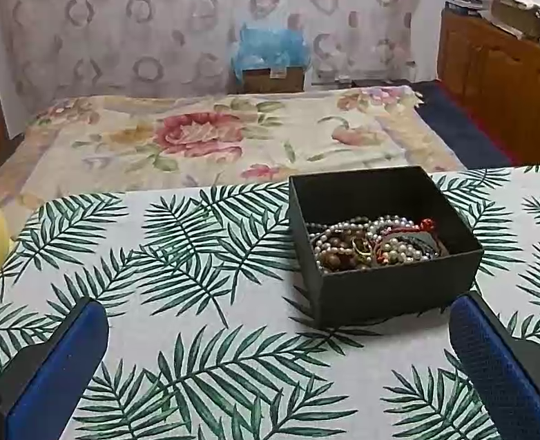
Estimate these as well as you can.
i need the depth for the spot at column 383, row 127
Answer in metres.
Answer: about 1.282 metres
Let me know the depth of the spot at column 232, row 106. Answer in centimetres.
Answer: about 138.6 centimetres
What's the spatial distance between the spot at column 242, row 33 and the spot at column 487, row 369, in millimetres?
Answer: about 2173 millimetres
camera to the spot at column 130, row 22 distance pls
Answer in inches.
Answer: about 73.9 inches
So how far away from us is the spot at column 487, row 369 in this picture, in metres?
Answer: about 0.089 metres
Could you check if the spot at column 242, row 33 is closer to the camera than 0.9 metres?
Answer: no
